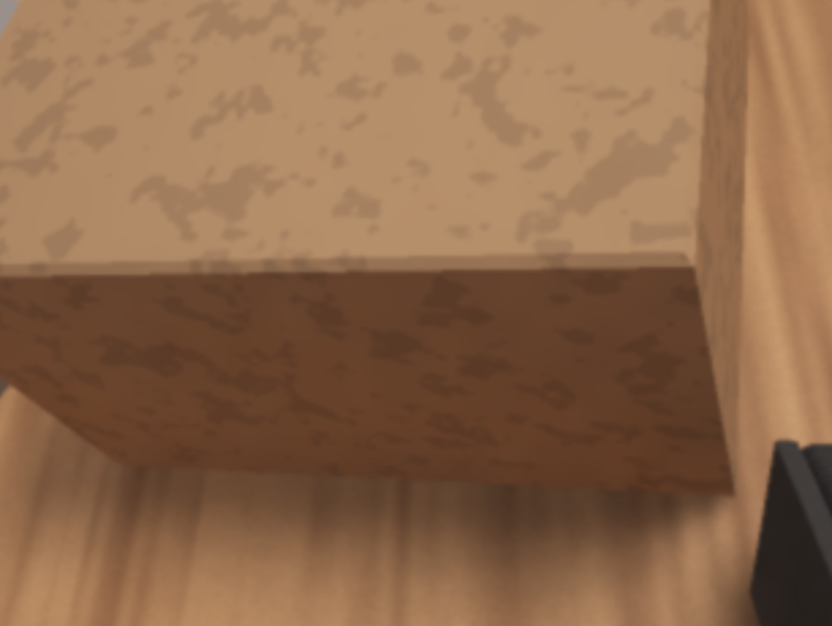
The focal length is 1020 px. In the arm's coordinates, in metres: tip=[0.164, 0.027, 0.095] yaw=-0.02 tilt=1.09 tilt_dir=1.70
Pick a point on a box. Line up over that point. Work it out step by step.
Box: pixel (376, 137)
Going straight down, the gripper lands at: (444, 590)
Gap right in the picture ≈ 0.006 m, ignoring height (the point only appears left of the landing spot because of the viewpoint)
Gap up in the picture ≈ 0.025 m
Picture right, in the arm's axes = (cos(yaw), sin(yaw)) = (cos(-0.02), sin(-0.02)) = (1.000, -0.020)
Picture up, in the arm's axes = (-sin(yaw), cos(yaw)) = (0.020, 1.000)
Move = gap right × picture right + gap up × picture up = 0.006 × (1.000, -0.020) + 0.025 × (0.020, 1.000) = (0.007, 0.025) m
Goal = tip + move = (0.164, 0.027) + (0.007, 0.025) = (0.171, 0.052) m
Length of the move = √(0.007² + 0.025²) = 0.026 m
Already lined up (within 0.02 m)? 0.026 ≥ 0.02, so no
